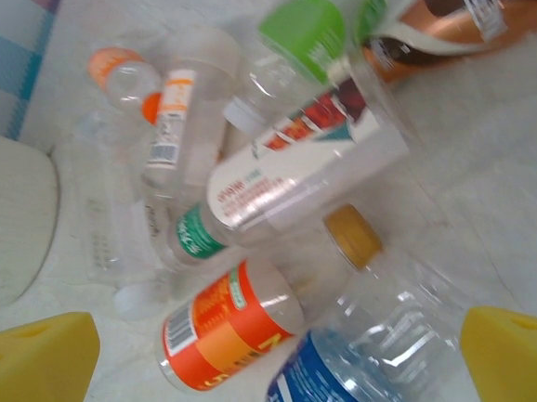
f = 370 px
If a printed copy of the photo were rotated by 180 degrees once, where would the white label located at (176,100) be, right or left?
right
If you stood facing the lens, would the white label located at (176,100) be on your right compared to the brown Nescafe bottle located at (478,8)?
yes
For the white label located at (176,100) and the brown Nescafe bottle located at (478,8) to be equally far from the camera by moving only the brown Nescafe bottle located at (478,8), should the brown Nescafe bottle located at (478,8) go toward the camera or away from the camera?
away from the camera
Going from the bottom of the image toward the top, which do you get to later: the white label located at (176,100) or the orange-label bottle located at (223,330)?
the white label
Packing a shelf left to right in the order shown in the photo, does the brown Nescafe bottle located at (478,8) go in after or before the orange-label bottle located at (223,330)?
after
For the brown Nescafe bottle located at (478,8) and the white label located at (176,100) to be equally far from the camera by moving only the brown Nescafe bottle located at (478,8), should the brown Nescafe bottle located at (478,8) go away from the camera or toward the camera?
away from the camera
